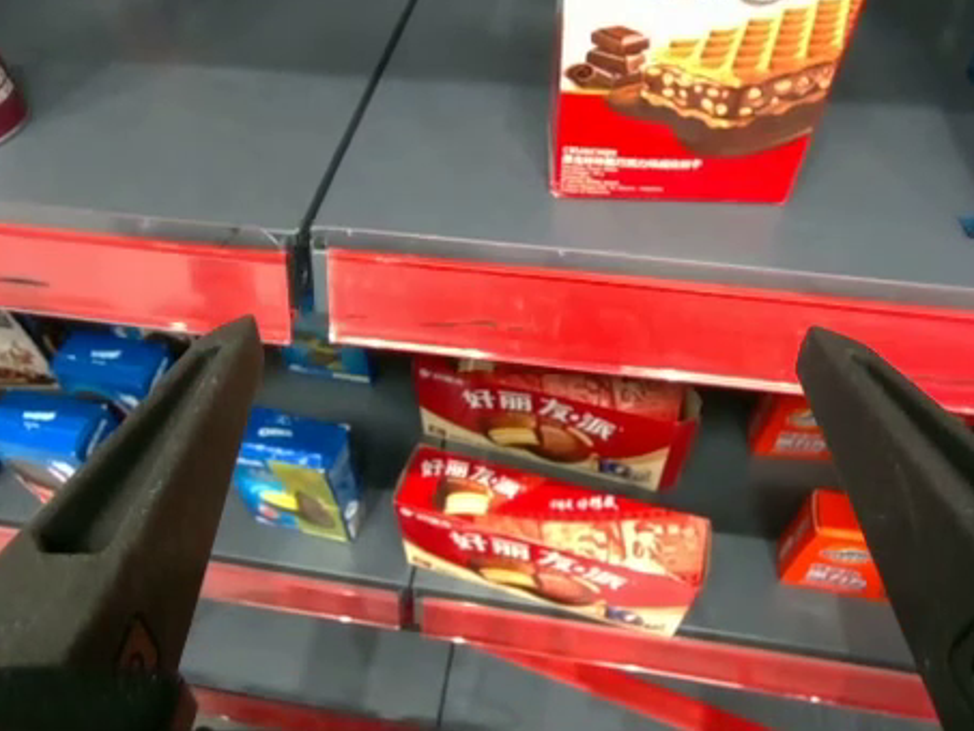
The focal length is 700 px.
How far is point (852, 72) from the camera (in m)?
0.352
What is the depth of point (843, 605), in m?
0.584
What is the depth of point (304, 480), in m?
0.563
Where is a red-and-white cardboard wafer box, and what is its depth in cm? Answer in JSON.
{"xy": [600, 555], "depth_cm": 51.0}
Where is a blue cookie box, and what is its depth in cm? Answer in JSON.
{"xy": [108, 366], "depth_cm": 61.3}
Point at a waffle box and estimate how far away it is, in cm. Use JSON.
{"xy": [699, 56], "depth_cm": 24.6}
